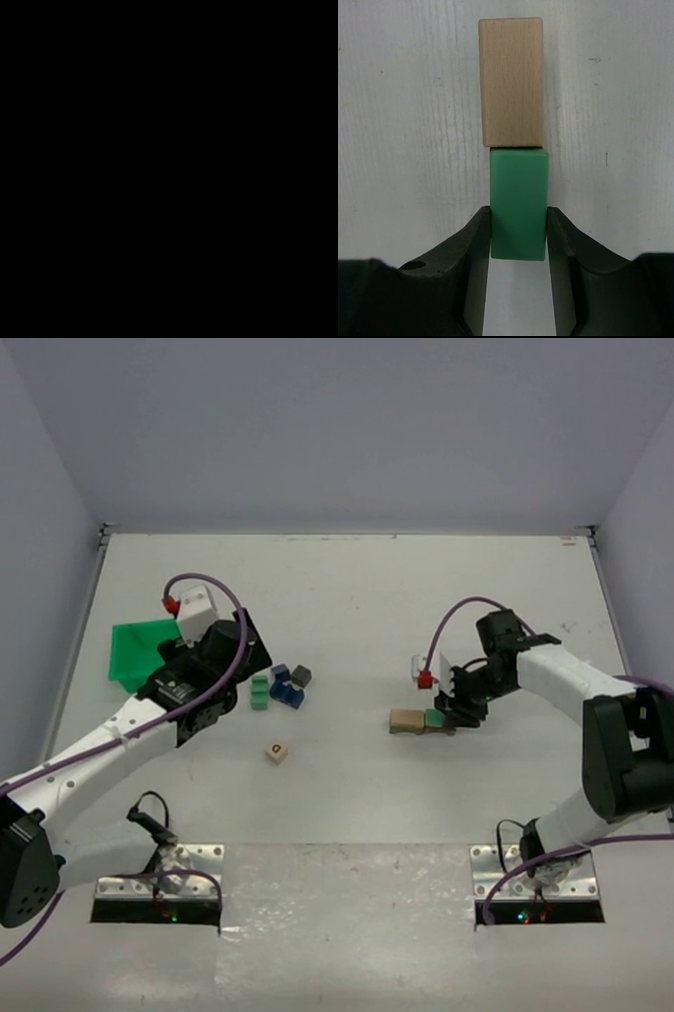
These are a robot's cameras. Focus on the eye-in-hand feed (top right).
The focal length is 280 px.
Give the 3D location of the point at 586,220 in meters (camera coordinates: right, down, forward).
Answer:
(0.054, 0.036, 0.182)

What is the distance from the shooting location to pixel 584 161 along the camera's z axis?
17.5 centimetres

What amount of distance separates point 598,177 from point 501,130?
3.13 inches

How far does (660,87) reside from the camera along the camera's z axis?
162 millimetres

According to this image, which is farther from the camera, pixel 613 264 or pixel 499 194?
pixel 499 194

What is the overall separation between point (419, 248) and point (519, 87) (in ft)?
0.433

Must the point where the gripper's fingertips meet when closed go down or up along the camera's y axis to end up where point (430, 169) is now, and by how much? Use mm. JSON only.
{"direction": "up", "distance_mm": 20}

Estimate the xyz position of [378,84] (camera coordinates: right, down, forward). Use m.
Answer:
(-0.079, -0.052, 0.176)

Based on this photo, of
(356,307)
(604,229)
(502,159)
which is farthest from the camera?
(604,229)

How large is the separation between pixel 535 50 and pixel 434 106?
0.257ft

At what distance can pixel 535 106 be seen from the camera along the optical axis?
0.130 m

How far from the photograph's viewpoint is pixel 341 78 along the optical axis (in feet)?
0.581

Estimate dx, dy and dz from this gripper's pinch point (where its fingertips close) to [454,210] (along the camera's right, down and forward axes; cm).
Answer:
(-4.3, 0.9, 3.9)

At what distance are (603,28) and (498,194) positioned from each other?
11.6cm

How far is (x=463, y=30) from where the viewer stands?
0.544 feet

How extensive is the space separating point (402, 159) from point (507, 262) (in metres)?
0.100

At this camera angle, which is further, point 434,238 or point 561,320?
point 434,238

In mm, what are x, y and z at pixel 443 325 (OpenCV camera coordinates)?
(-14, 35, 61)

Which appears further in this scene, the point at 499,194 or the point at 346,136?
the point at 346,136

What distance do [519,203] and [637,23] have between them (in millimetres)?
126

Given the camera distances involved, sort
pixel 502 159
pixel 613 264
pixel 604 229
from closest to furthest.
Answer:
pixel 613 264 < pixel 502 159 < pixel 604 229

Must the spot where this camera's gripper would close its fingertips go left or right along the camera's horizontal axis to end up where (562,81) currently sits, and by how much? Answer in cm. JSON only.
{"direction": "right", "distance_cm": 2.6}

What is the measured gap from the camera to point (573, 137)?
17.2 cm

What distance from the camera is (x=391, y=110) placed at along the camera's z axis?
0.178 metres

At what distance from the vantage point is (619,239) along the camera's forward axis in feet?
0.598

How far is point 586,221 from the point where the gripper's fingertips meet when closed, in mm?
59

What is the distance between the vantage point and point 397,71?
173 millimetres
